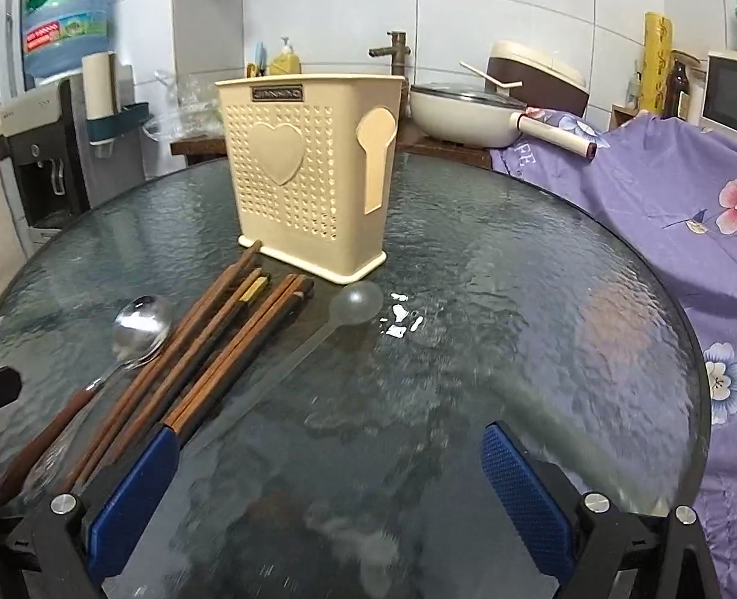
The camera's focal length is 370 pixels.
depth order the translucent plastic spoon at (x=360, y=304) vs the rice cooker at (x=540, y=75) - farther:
The rice cooker
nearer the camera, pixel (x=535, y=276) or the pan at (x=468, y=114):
Pixel (x=535, y=276)
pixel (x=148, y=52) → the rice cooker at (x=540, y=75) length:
1050 mm
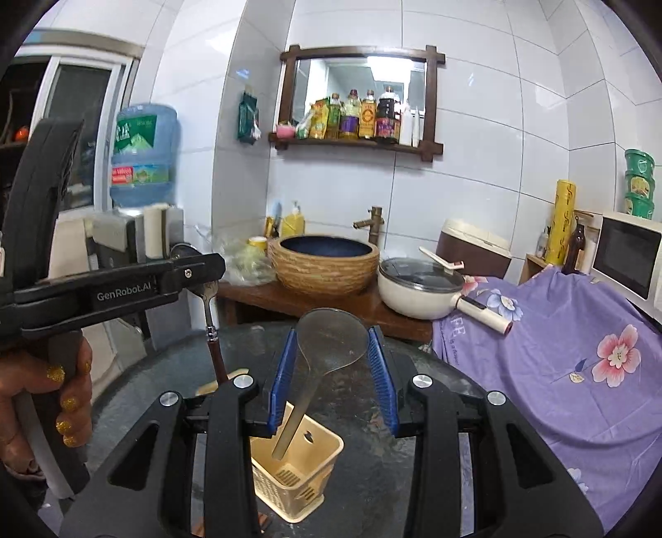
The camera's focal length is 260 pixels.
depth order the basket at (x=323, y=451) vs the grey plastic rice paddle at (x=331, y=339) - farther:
The basket
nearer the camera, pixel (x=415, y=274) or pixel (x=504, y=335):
Pixel (x=504, y=335)
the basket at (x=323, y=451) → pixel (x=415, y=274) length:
619 mm
